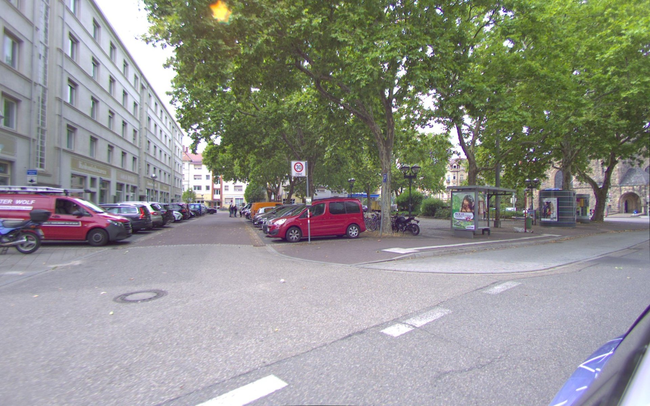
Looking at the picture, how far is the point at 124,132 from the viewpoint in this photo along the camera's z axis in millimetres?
34955

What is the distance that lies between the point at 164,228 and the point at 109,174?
44.3ft

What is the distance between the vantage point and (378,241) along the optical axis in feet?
43.2

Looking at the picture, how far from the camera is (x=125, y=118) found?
34438mm

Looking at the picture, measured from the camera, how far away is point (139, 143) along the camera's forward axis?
135ft

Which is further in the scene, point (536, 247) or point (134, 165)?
point (134, 165)

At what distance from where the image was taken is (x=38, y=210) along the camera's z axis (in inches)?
394

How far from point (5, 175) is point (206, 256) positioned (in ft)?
47.8

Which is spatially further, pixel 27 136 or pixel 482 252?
pixel 27 136

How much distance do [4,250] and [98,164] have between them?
65.1 ft

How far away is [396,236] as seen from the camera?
15.3 meters

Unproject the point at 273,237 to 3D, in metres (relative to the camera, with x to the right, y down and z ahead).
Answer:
(-2.25, 1.75, 15.94)

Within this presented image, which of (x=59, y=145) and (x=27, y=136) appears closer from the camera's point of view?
(x=27, y=136)

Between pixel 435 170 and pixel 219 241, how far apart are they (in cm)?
6677

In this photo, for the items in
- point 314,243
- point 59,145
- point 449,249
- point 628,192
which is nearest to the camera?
point 449,249

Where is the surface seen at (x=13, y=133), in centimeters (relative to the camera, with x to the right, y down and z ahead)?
(-1544, -318, 1690)

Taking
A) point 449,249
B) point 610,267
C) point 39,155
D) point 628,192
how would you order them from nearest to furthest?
point 610,267, point 449,249, point 39,155, point 628,192

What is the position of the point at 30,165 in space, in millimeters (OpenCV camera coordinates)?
(-15655, -1754, 18149)

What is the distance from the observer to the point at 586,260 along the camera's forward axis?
1011cm

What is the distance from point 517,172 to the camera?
1466 inches

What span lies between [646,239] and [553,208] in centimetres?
701

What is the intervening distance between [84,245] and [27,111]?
10.9m

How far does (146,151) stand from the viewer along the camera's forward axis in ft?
142
